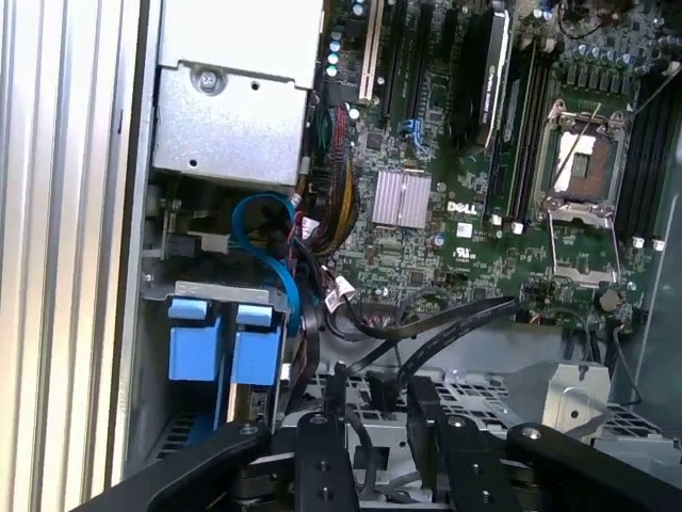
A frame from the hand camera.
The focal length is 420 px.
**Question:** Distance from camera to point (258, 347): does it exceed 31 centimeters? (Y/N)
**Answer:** N

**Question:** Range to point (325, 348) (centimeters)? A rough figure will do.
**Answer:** Point (325, 348) sits about 36 centimeters away.

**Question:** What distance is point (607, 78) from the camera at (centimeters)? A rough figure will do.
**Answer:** Close to 35 centimeters.

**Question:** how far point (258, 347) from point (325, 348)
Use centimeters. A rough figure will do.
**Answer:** The distance is about 16 centimeters.

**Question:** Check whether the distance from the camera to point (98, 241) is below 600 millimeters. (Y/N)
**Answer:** Y

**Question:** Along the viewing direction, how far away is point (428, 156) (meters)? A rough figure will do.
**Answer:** Estimated at 0.34 meters.

